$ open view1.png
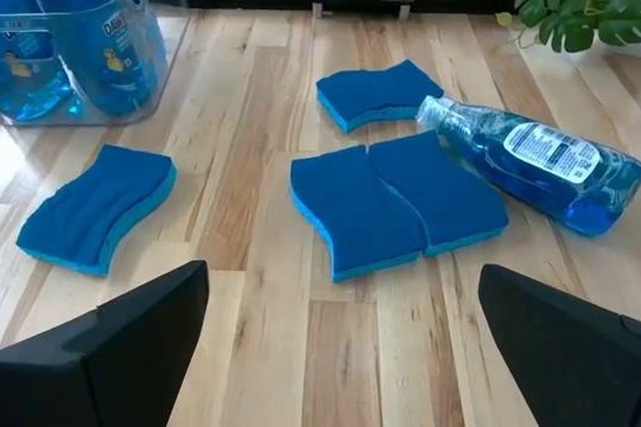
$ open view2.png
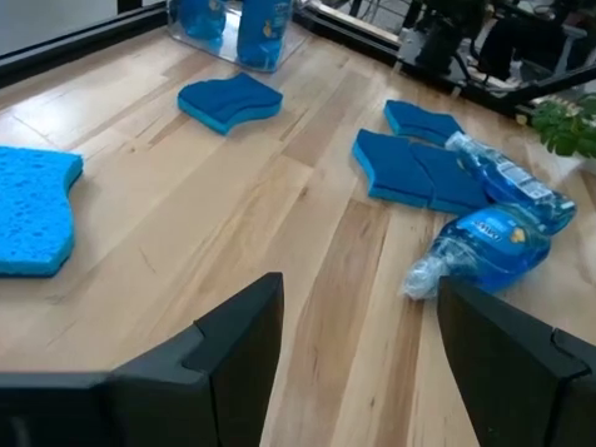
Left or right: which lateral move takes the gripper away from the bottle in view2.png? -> left
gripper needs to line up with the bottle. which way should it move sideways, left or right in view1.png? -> right
